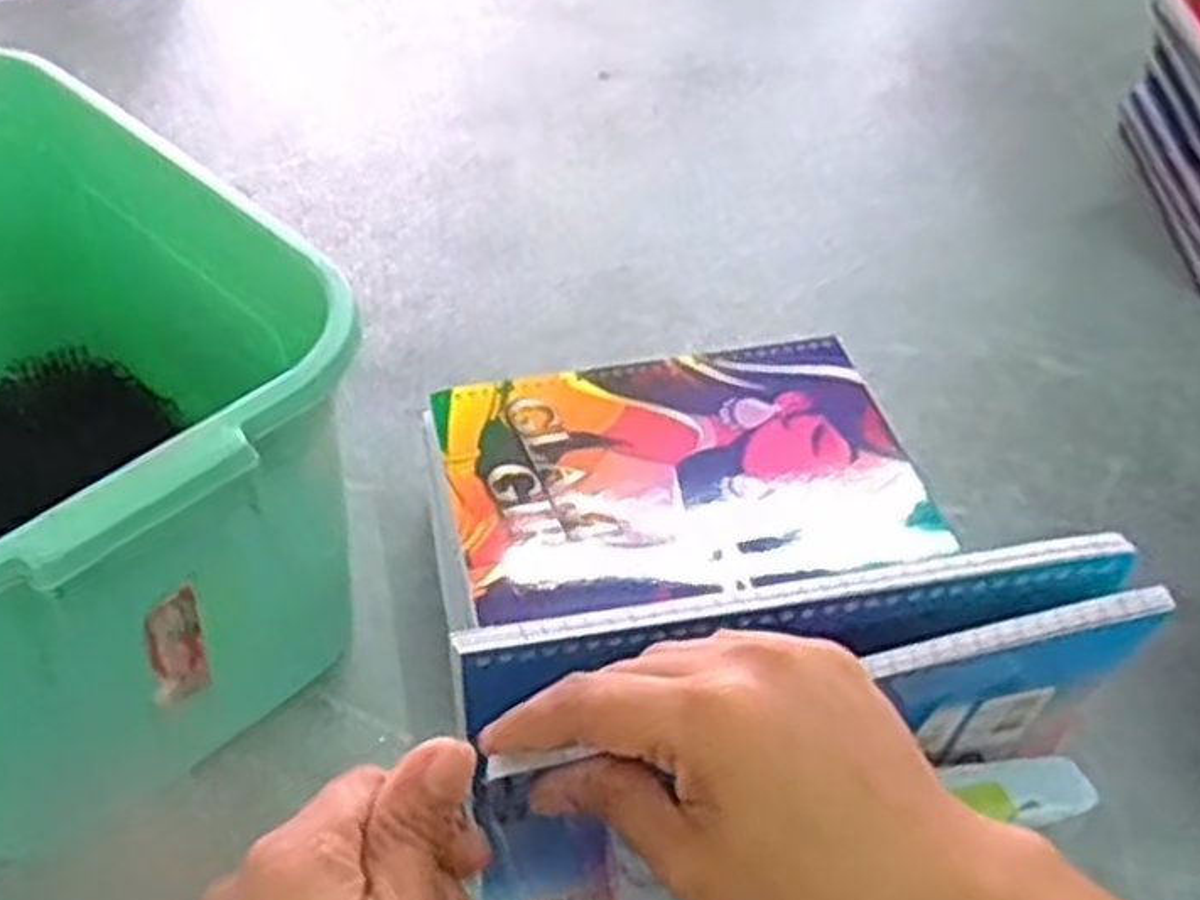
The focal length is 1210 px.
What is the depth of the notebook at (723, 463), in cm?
52.0
